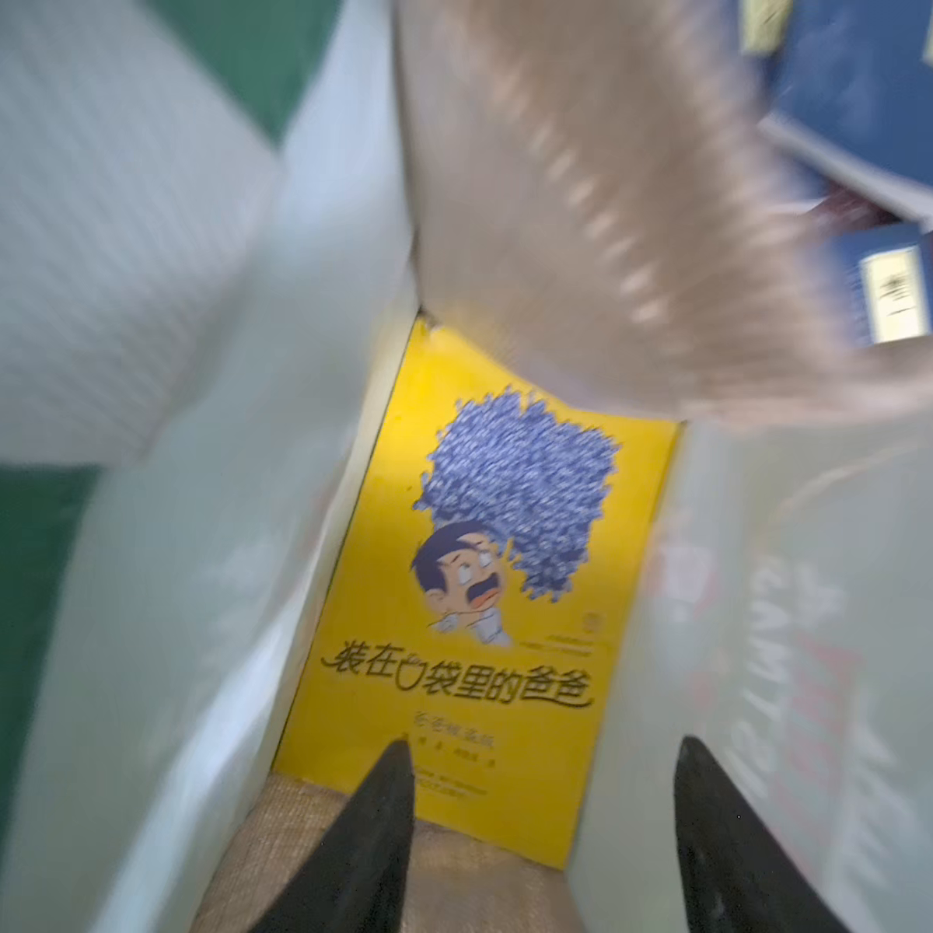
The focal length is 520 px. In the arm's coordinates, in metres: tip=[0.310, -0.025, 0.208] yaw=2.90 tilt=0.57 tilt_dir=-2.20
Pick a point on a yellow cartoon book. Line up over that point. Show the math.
Yellow cartoon book: pixel (484, 581)
Spot straight below the gripper: (464, 593)
Gap right in the image ≈ 0.010 m
Gap up in the image ≈ 0.006 m
Image right, in the arm's axes = (cos(yaw), sin(yaw)) = (cos(2.90), sin(2.90)) = (-0.971, 0.239)
Image up, in the arm's axes = (-sin(yaw), cos(yaw)) = (-0.239, -0.971)
Move = gap right · image right + gap up · image up = 0.010 · (-0.971, 0.239) + 0.006 · (-0.239, -0.971) = (-0.011, -0.003) m
Target = tip + move = (0.310, -0.025) + (-0.011, -0.003) = (0.299, -0.028) m
Length of the move = √((-0.011)² + (-0.003)²) = 0.011 m
Lined up before moving (within 0.02 m)? 0.011 < 0.02, so yes
